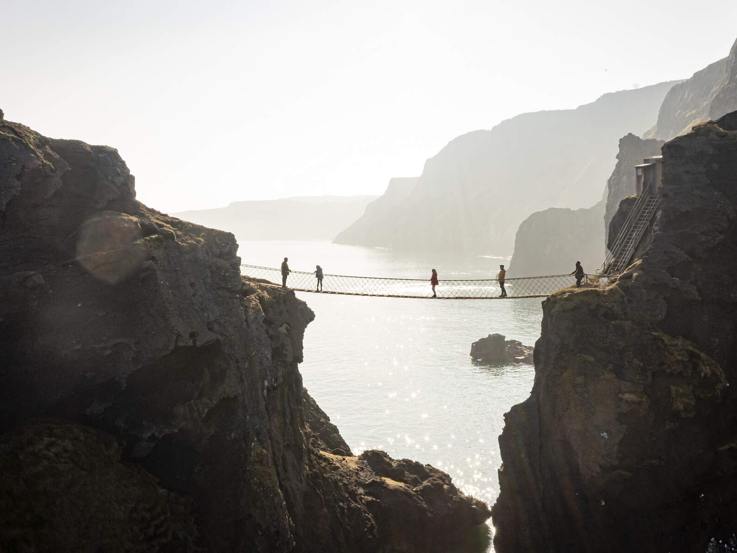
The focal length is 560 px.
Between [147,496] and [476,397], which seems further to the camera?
[476,397]

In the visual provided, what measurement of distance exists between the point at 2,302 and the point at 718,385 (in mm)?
20096

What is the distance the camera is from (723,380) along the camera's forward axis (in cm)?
1750

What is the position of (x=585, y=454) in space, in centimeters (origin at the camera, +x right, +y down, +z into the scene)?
(688, 565, 1788)

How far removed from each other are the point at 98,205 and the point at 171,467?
24.9 ft

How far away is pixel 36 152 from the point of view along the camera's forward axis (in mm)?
14385

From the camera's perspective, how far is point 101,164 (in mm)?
16155

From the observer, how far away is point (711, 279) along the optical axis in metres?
18.4

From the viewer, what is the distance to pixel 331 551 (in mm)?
17876

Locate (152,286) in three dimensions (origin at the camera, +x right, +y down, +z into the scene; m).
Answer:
(-5.82, 0.27, 14.96)

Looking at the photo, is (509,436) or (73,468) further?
(509,436)

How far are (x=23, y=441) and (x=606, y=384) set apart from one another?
1612 cm

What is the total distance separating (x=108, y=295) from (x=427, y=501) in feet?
50.1

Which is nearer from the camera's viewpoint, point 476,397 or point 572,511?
point 572,511

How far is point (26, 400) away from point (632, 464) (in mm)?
16956

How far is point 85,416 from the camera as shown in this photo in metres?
14.1

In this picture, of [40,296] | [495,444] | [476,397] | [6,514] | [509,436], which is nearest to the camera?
[6,514]

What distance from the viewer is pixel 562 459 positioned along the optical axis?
18.7 meters

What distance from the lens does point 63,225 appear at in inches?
595

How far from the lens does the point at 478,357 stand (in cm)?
4990

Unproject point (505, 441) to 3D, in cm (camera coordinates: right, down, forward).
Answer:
(508, 612, 2089)

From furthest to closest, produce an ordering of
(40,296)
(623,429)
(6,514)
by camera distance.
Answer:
(623,429) → (40,296) → (6,514)

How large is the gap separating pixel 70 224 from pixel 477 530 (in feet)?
67.7
